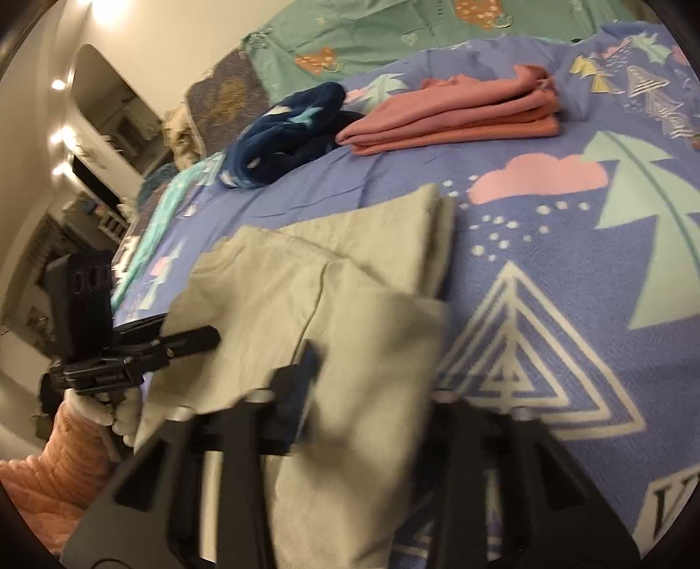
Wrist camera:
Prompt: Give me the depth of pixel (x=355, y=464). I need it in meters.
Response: 0.074

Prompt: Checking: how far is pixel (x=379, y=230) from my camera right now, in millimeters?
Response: 146

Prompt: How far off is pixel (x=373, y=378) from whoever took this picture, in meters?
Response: 0.088

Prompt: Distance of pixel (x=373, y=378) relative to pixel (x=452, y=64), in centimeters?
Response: 54.7

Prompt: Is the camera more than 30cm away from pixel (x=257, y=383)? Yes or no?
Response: no

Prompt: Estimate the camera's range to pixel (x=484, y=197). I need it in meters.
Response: 0.135

